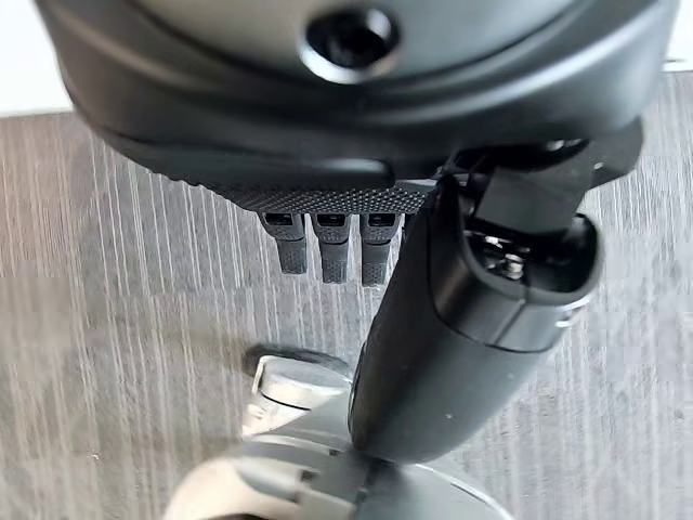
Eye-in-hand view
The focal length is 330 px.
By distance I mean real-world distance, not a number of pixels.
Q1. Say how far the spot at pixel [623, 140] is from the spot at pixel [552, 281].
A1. 2.9cm.

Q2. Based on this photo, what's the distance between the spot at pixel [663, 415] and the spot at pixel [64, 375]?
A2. 118.4cm.

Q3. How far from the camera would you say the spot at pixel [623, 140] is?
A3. 6.0cm.

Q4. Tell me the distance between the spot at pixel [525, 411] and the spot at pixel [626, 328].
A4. 26.3cm.

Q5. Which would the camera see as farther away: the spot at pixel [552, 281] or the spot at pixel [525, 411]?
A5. The spot at pixel [525, 411].

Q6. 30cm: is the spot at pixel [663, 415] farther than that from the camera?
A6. Yep.

